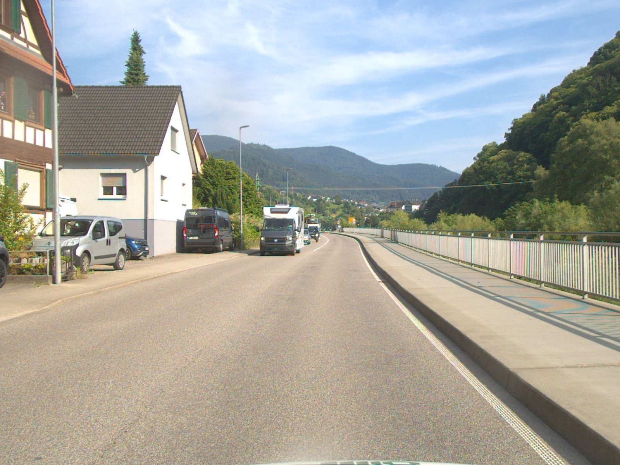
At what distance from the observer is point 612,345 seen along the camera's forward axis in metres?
7.09

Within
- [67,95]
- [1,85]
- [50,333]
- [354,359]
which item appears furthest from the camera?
[67,95]

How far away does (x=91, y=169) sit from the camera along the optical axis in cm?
3236

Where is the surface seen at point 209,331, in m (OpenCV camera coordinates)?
(-1.50, 1.42, 9.44)

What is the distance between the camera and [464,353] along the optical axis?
26.0ft

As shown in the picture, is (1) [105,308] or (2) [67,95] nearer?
(1) [105,308]

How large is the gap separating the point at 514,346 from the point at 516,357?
2.00 ft

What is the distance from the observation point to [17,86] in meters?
18.9

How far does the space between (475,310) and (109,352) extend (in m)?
5.92

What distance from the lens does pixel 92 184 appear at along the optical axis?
32.4 metres

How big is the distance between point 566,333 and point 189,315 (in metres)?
6.40

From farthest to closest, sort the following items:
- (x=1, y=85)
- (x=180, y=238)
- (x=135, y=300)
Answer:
(x=180, y=238), (x=1, y=85), (x=135, y=300)

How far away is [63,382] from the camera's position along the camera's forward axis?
6.42 m

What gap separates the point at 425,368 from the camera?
7072 mm

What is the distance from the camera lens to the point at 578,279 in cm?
1198

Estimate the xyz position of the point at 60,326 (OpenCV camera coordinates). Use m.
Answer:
(-3.94, 1.41, 10.08)

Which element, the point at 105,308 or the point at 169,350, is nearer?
the point at 169,350

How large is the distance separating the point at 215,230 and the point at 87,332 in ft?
88.6

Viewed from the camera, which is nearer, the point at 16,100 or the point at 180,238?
the point at 16,100

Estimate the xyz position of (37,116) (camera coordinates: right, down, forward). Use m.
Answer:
(-8.69, -3.51, 20.34)

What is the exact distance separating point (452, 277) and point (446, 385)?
11.3 metres

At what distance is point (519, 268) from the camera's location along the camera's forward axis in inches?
623

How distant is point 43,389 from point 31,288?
379 inches
